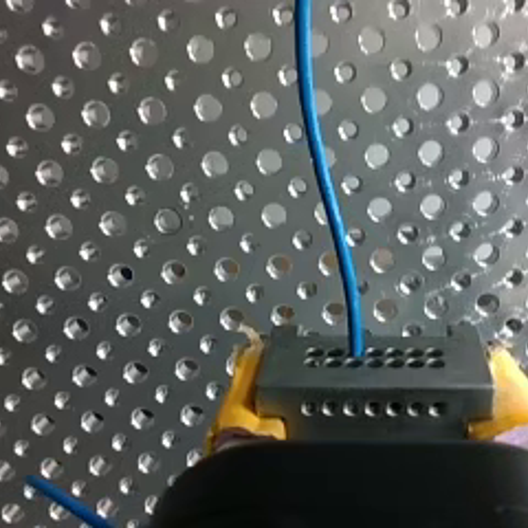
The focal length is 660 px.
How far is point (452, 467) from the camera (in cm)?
8.3
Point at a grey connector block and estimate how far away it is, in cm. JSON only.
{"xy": [408, 392], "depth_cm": 11.2}
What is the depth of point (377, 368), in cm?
11.7
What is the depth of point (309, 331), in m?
0.26
